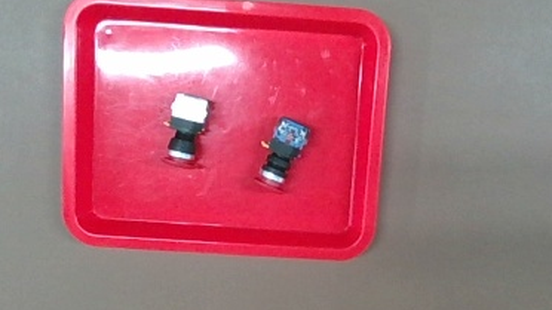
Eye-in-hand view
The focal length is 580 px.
Is the red tray seen at (269, 60) more than 20 in wide, edge to edge? Write 1 for yes and 0 for no.
Answer: 0
How far into the scene is the red tray seen at (269, 60), counting from the camera in inches?
Answer: 24.3
